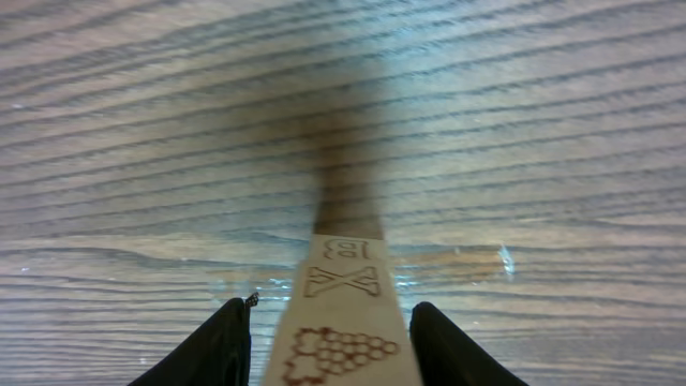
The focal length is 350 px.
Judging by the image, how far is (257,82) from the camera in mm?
130

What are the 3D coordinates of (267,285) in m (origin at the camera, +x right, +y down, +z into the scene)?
(-0.032, 0.041, 0.152)

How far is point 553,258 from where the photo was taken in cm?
14.7

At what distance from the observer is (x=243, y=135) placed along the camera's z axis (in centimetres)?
13.5

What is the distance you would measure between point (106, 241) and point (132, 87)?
6.7 centimetres

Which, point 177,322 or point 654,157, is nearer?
point 654,157

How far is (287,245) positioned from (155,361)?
88mm

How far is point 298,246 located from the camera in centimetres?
14.7

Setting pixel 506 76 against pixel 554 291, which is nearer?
pixel 506 76

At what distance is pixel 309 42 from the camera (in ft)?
0.414

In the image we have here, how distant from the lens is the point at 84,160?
13.9 cm

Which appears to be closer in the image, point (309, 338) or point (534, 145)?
point (309, 338)

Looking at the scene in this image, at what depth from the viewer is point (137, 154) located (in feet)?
0.453

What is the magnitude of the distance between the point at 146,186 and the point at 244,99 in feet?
0.180

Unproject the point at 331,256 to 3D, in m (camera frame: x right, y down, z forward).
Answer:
(-0.003, 0.023, 0.122)

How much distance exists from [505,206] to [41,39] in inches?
7.43

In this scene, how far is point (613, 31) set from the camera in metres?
0.124

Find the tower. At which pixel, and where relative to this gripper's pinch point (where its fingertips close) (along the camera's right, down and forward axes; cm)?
(341, 311), offset (0.1, -0.6, -1.0)
